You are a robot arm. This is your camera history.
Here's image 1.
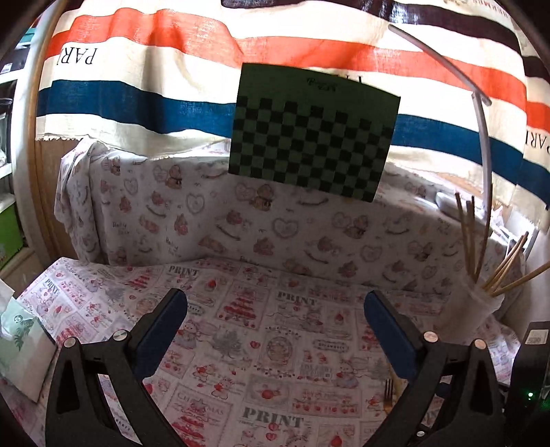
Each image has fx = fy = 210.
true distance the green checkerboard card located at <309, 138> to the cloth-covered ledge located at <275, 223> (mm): 123
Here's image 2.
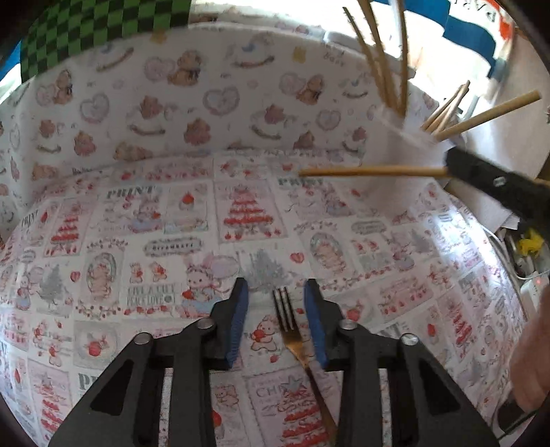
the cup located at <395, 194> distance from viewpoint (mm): 191
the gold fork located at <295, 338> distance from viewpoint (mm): 116
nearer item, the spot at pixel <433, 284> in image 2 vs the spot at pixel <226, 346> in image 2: spot at pixel <226, 346> in image 2
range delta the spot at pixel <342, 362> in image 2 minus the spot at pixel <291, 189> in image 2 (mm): -146
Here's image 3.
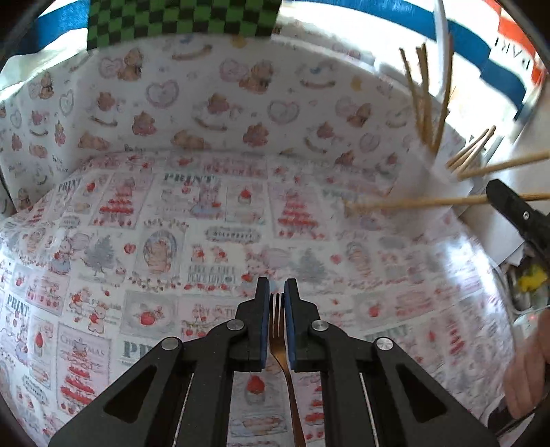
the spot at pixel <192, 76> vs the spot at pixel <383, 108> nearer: spot at pixel <192, 76>
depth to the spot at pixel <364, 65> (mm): 194
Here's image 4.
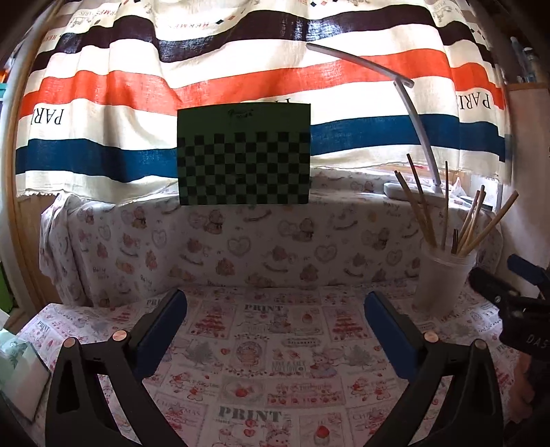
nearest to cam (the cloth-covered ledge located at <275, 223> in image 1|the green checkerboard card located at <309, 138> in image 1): green checkerboard card
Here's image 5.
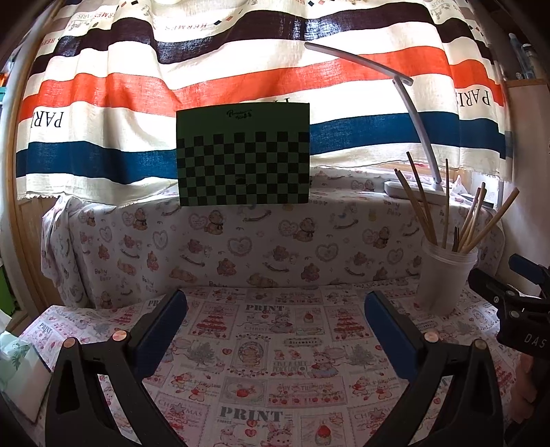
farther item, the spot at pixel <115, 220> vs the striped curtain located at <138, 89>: spot at pixel <115, 220>
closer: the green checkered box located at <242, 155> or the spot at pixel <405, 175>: green checkered box located at <242, 155>
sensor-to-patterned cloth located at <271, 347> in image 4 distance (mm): 214
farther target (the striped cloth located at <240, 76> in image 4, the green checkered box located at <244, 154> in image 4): striped cloth
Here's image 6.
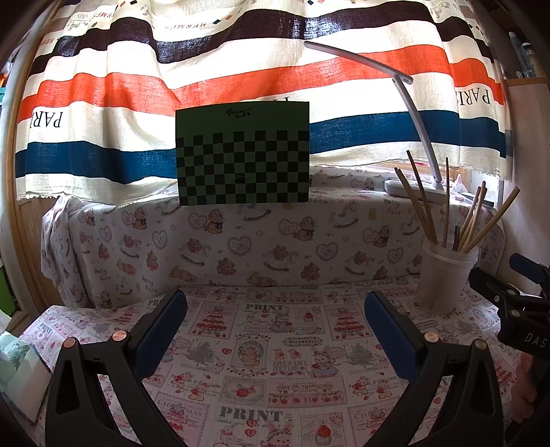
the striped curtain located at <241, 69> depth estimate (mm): 277
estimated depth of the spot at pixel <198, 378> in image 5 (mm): 163
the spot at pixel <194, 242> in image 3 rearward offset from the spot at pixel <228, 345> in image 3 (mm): 91
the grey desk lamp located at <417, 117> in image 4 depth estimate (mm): 284
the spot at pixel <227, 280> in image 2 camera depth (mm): 134
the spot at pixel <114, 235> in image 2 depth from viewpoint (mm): 135
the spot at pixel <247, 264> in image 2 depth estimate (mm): 144
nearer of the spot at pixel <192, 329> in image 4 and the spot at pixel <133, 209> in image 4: spot at pixel <192, 329> in image 4
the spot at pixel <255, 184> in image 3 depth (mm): 218
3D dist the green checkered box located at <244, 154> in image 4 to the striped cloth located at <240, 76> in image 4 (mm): 172
